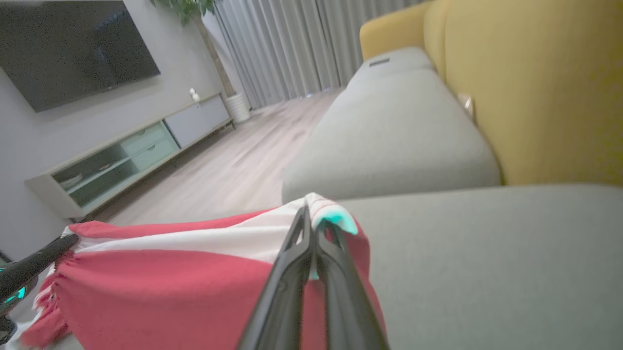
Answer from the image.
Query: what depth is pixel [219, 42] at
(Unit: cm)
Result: about 354 centimeters
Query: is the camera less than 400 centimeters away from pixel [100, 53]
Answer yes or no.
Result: yes
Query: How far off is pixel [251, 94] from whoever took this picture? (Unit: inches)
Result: about 161 inches
